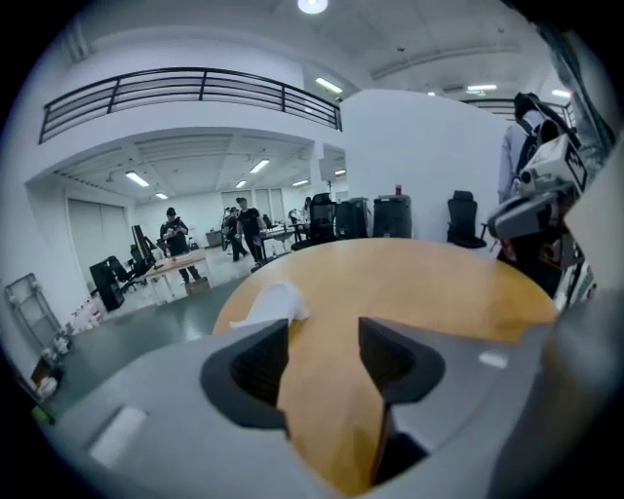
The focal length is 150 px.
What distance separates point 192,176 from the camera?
3.012 metres

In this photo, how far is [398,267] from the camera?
460 mm

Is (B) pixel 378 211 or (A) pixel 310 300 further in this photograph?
(B) pixel 378 211

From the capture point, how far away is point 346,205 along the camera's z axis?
2.507 meters

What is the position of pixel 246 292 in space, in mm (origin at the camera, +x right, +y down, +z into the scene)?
(-206, 129, 397)

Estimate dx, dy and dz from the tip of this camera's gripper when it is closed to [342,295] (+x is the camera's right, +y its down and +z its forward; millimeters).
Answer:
(56, 63, 243)

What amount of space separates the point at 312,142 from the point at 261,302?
3.043m

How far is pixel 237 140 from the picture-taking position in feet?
7.051

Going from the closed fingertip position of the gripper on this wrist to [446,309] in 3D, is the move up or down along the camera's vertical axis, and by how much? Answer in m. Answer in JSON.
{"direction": "down", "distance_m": 0.075}

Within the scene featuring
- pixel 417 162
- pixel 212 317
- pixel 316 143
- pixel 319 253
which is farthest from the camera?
pixel 316 143

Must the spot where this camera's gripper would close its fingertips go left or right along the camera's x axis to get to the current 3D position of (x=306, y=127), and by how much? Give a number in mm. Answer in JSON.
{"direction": "left", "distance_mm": 193}

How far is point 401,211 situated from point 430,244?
1533 mm

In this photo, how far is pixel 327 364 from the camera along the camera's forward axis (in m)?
0.183

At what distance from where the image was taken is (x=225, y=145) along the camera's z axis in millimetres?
2210

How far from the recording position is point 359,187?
9.568ft

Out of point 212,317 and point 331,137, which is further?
point 331,137

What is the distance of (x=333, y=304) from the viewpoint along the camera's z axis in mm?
323

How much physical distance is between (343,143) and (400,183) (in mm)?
1600

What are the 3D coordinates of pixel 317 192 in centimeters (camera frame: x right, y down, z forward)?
(1.0, -107.3, 270.1)

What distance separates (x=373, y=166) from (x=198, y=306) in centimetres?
370.0

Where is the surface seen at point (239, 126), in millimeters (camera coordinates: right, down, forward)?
(-1069, -1696, 1549)

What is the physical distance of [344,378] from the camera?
0.516 feet

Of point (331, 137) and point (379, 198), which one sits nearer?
point (379, 198)

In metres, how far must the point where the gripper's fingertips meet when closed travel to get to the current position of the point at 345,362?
0.138

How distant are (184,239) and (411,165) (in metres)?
4.209

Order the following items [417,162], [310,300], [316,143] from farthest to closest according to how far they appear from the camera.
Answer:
[316,143], [417,162], [310,300]

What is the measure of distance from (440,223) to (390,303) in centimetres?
251.8
